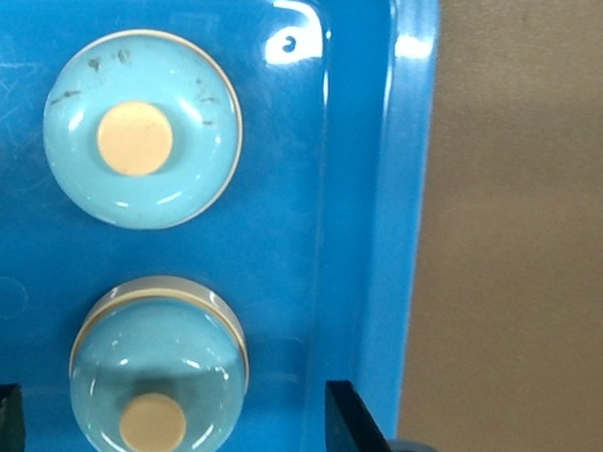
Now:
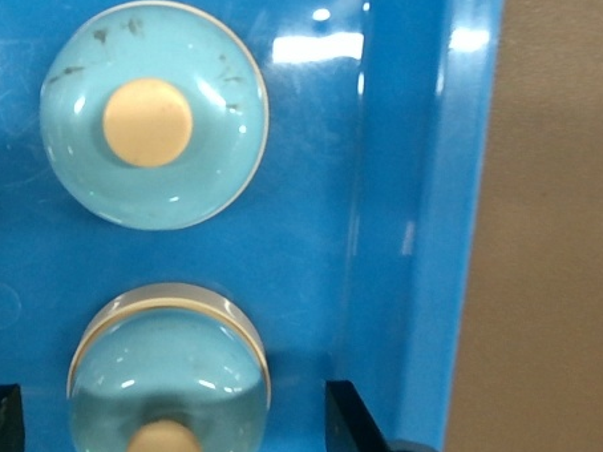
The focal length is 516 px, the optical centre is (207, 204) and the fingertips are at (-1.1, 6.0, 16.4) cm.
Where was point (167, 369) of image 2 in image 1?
[156, 350]
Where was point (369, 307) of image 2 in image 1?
[334, 295]
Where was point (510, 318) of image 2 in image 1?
[463, 305]
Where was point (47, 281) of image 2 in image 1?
[51, 274]
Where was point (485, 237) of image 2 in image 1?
[438, 232]
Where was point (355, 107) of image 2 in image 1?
[319, 119]
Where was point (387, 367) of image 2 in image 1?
[348, 348]
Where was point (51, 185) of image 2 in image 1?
[53, 191]
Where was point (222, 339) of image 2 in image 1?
[205, 324]
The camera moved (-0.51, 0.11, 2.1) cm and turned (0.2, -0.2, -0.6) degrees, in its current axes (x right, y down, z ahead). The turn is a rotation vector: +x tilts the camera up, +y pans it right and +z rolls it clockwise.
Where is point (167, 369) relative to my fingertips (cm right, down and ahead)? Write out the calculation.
Same point in image 1: (156, 350)
Lens distortion: small
Corrected for the turn = (156, 350) rotated by (-0.2, 0.2, 0.6) degrees = (156, 351)
Parallax in y = 351 - 369 = -18 px
Pixels from centre = 351 - 204 = 147 px
Depth = (focal length · move down - pixels from centre · move ahead) / parallax = (516 · 0.11 - 147 · 2.1) / (-18) = (56.76 - 308.7) / (-18) = -251.94 / (-18) = 14.0 cm
Right of the camera = (x - centre x) · depth / focal length = (167 - 207) · 14.0 / 516 = -1.1 cm
Down from the camera = (y - centre y) · depth / focal length = (369 - 204) · 14.0 / 516 = 4.5 cm
From the fingertips = (right, down, depth) - fingertips = (-1.1, 4.5, 14.0) - (-1.1, 6.0, 16.4) = (0.0, -1.5, -2.4) cm
If I closed now, would that point be between the fingertips? maybe
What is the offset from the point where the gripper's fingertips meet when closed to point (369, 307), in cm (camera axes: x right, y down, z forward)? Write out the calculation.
Same point in image 1: (334, 295)
Lens distortion: small
Corrected for the turn = (334, 295) rotated by (-0.2, 0.2, 0.6) degrees = (335, 298)
Parallax in x = 335 - 369 = -34 px
Pixels from centre = 335 - 207 = 128 px
Depth = (focal length · move right - pixels from centre · move ahead) / parallax = (516 · (-0.51) - 128 · 2.1) / (-34) = (-263.16 - 268.8) / (-34) = -531.96 / (-34) = 15.6 cm
Right of the camera = (x - centre x) · depth / focal length = (369 - 207) · 15.6 / 516 = 4.9 cm
Down from the camera = (y - centre y) · depth / focal length = (307 - 204) · 15.6 / 516 = 3.1 cm
From the fingertips = (right, down, depth) - fingertips = (4.9, 3.1, 15.6) - (-1.1, 6.0, 16.4) = (6.0, -2.9, -0.8) cm
If I closed now, would that point be between the fingertips? no
